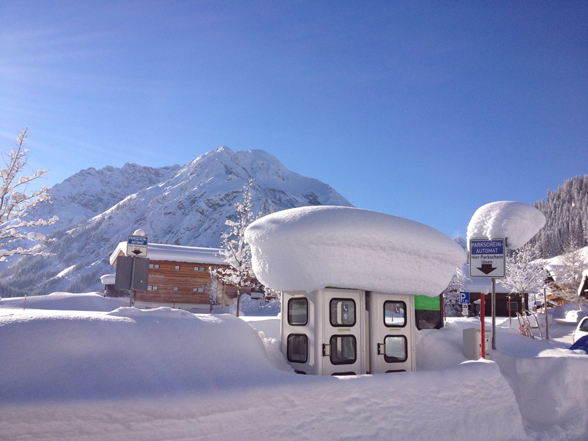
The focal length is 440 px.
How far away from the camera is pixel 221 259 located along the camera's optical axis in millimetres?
34094

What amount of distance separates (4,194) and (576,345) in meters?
14.0

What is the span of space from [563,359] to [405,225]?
4302 mm

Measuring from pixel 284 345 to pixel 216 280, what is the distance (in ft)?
89.1

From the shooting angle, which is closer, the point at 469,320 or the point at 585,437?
the point at 585,437

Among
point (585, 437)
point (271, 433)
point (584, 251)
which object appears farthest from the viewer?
point (584, 251)

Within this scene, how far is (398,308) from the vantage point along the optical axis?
800cm

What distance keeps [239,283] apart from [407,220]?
52.4 ft

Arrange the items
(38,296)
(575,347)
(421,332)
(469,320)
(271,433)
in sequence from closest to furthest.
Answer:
(271,433) < (421,332) < (575,347) < (38,296) < (469,320)

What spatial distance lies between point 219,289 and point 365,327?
2898cm

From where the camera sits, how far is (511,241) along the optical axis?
10.3 meters

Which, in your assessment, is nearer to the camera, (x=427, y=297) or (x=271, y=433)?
(x=271, y=433)

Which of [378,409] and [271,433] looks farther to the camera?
[378,409]

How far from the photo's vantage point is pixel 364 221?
7.00m

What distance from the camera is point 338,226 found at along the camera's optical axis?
681 centimetres

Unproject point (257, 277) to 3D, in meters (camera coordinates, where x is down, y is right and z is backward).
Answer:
(1.00, -0.64, -7.71)

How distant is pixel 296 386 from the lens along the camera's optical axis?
18.3ft

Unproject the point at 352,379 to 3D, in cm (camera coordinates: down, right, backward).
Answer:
(221, 81, -607)

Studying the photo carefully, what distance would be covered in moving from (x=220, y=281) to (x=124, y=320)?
29245mm

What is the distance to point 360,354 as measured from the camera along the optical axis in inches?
290

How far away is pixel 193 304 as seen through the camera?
3469cm

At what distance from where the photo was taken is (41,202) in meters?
8.23

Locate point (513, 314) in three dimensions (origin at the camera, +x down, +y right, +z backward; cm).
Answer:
(983, 2300, -4575)
